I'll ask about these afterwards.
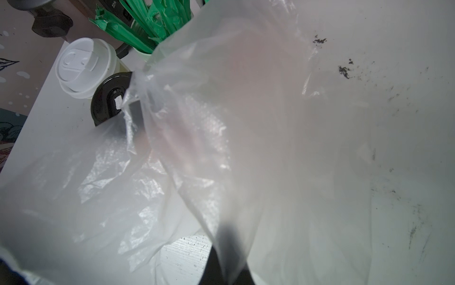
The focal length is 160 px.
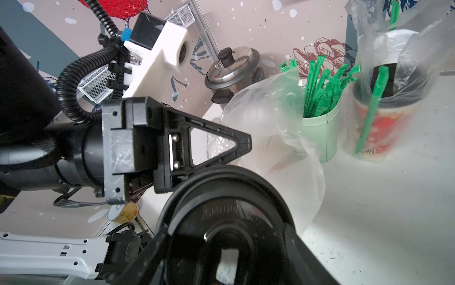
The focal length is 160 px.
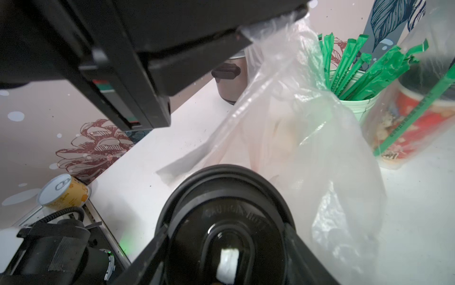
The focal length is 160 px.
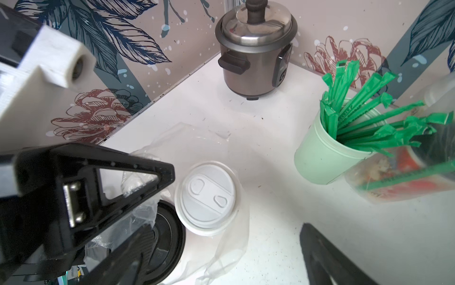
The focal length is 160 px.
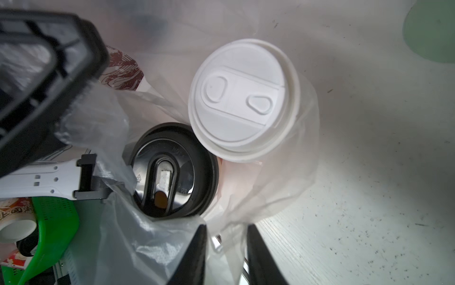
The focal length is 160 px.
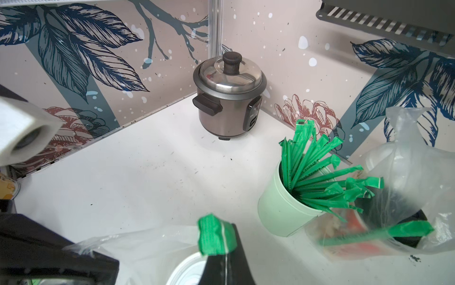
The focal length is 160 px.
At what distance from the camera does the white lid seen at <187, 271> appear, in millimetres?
~307 millimeters

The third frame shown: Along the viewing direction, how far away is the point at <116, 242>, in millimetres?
~341 millimeters

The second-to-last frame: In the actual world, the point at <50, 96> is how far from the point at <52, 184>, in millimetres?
~292 millimeters

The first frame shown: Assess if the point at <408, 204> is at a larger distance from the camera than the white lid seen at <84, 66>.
Yes

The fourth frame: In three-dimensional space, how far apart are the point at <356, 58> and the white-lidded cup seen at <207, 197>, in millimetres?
~587 millimeters

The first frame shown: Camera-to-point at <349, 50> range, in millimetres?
~346 millimeters

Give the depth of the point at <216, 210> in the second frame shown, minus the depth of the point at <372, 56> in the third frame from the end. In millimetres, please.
-369 millimeters

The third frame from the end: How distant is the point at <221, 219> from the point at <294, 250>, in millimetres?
~219 millimeters

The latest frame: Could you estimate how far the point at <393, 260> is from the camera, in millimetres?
~351 millimeters

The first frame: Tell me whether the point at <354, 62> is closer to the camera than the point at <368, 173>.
No

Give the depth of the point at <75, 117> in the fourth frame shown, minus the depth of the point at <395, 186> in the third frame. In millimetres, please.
163 millimeters

